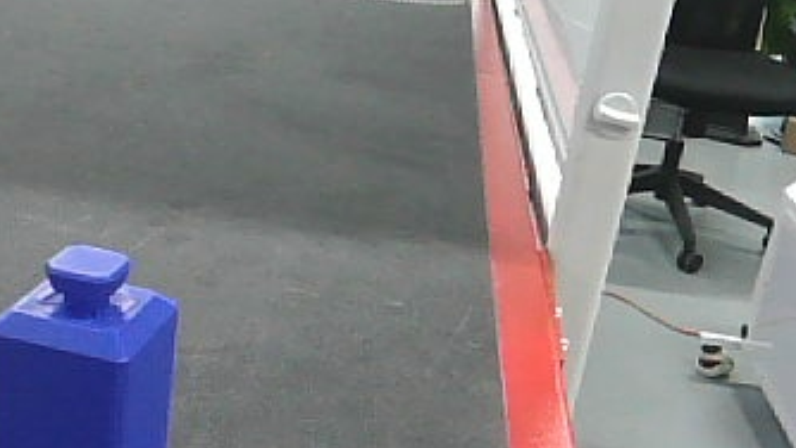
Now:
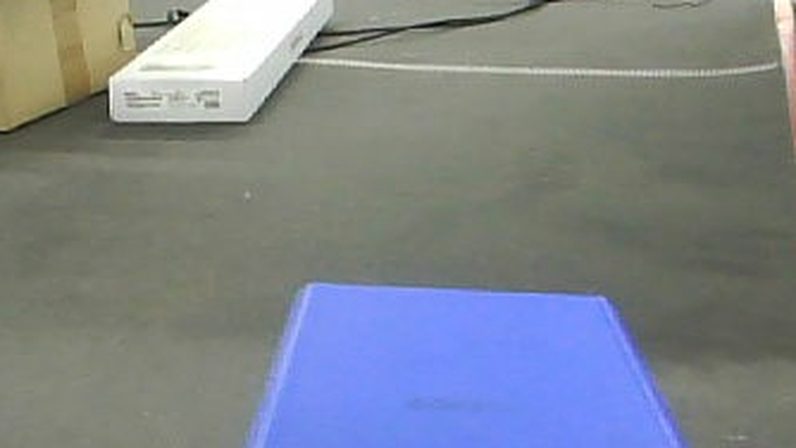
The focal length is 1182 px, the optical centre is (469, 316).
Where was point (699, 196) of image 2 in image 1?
[378, 98]
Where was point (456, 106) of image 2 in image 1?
out of view
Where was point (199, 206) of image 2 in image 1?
out of view
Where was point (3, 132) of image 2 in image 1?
out of view
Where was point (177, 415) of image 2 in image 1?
out of view
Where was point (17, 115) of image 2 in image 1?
out of view
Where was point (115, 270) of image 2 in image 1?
out of view
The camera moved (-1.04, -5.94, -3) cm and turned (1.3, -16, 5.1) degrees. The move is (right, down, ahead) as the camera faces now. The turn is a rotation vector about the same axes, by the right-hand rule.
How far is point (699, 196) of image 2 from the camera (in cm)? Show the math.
In image 1: (378, 98)
Lens distortion: small
Corrected for the turn = (378, 98) rotated by (-1.3, 16, -5.1) degrees = (693, 117)
Disparity in y = 117 - 196 = -79 px
Pixels from centre = 117 - 316 = -199 px
Depth = (focal length * move down - pixels from centre * move ahead) / disparity = (1182 * (-5.94) - (-199) * (-3)) / (-79) = (-7021.08 - 597) / (-79) = -7618.08 / (-79) = 96.4 cm
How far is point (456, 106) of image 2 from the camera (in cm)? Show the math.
In image 1: out of view, so can't triangulate
Depth: about 124.3 cm
